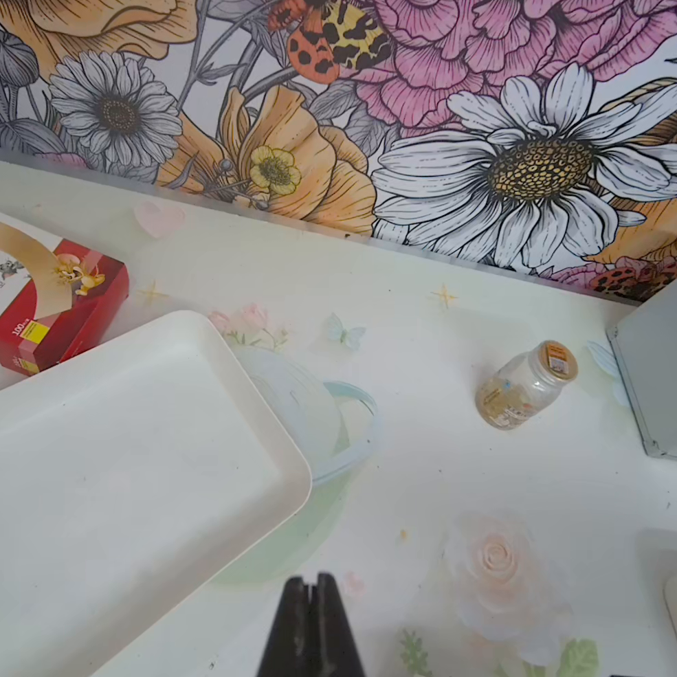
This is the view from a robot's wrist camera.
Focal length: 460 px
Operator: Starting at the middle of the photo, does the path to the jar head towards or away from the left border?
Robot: away from
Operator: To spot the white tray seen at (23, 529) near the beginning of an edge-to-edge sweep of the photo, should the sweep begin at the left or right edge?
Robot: left
